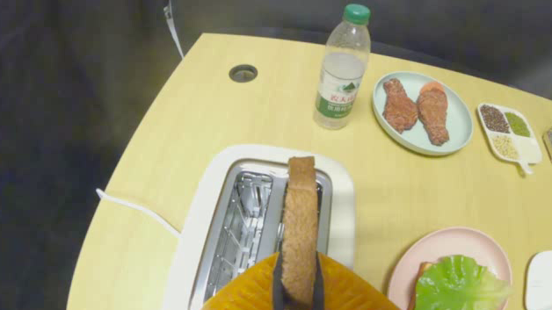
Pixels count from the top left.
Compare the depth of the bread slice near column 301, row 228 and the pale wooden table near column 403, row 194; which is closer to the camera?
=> The bread slice is nearer the lens.
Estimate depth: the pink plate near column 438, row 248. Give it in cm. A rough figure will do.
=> 34 cm or so.
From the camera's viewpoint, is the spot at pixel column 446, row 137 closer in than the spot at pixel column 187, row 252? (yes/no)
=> no
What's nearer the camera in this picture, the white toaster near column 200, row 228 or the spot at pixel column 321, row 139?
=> The white toaster near column 200, row 228 sits closer.
